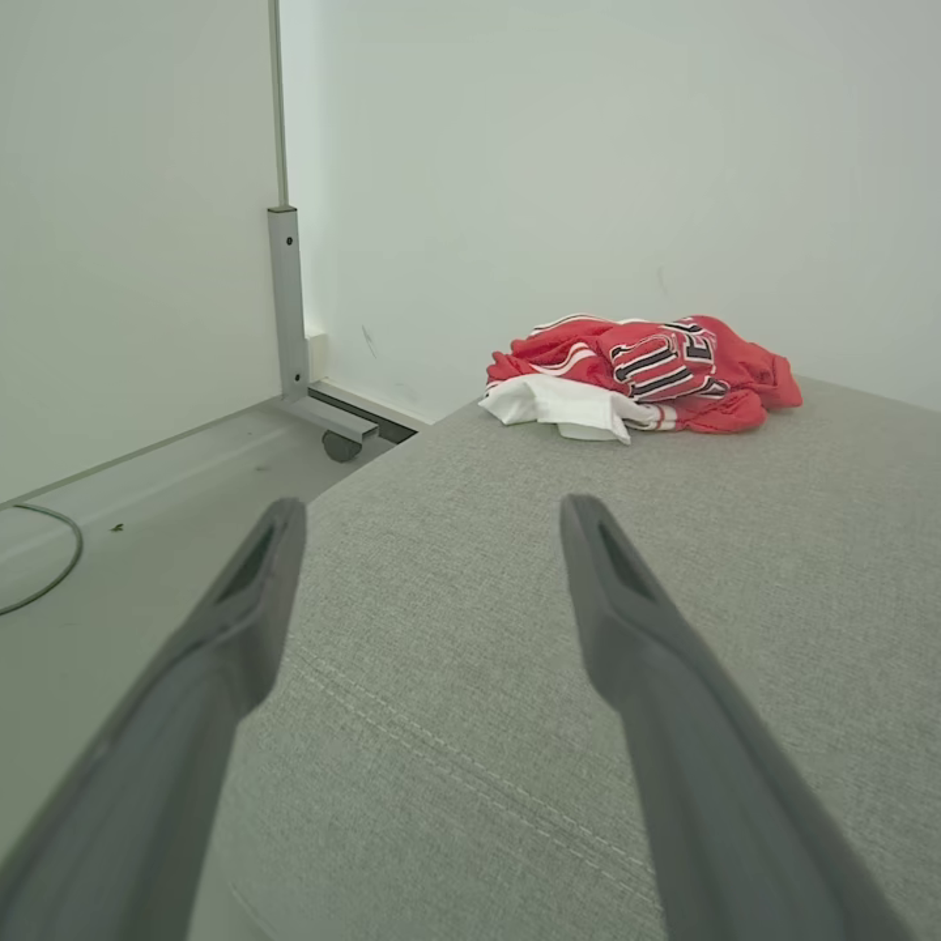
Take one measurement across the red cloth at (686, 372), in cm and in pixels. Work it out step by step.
Physical size ≈ 21.5 cm
Opposite edges: (495, 360), (793, 380)
Size in the image = √((793 - 495)² + (380 - 360)²) = 299 px
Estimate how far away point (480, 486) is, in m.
0.38
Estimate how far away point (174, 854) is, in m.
0.06
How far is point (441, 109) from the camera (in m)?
0.83
